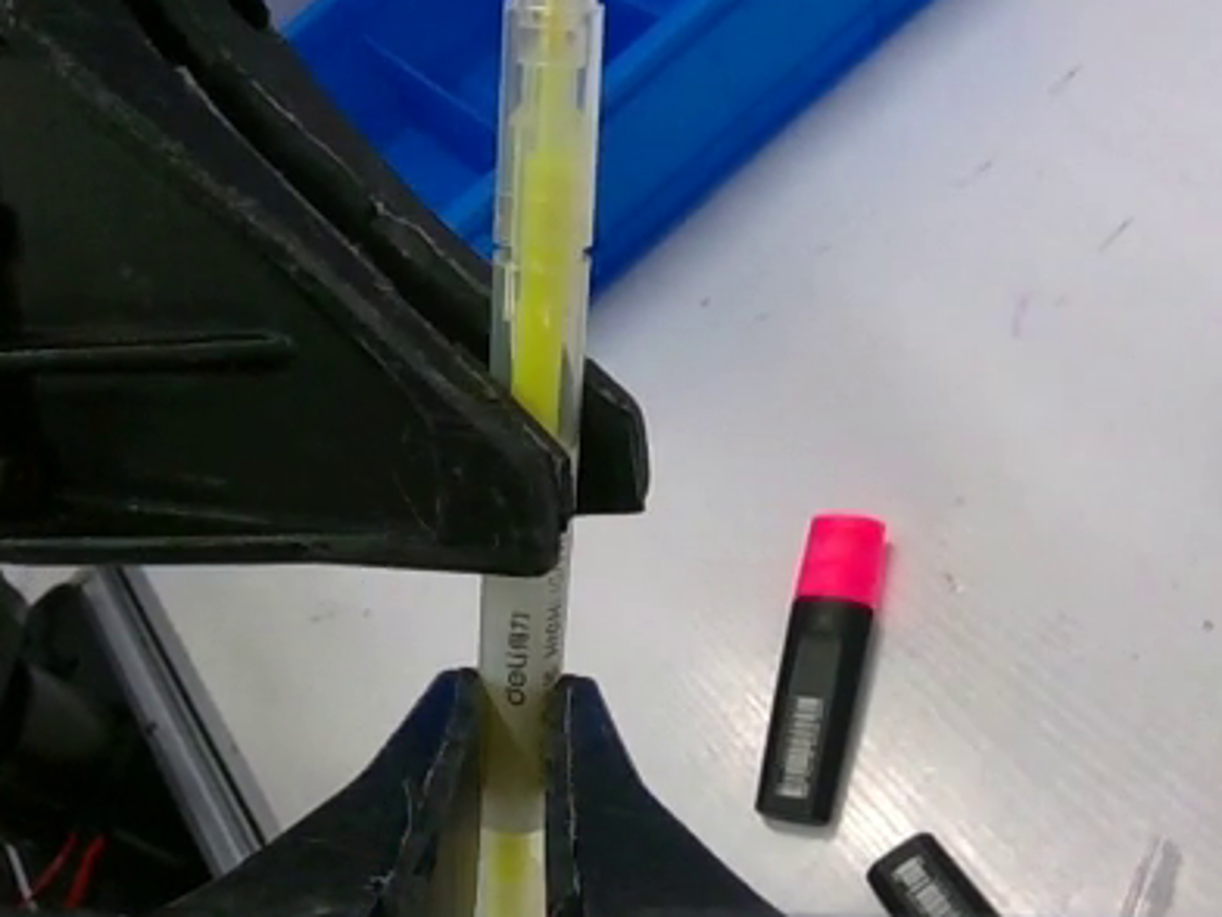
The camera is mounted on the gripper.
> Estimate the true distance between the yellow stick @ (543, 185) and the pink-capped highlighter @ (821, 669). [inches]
approx 11.4 in
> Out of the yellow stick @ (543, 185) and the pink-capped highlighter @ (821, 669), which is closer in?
I'd say the yellow stick.
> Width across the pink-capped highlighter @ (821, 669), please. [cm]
Approximately 2.8 cm.
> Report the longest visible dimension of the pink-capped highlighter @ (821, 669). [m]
It measures roughly 0.104 m.
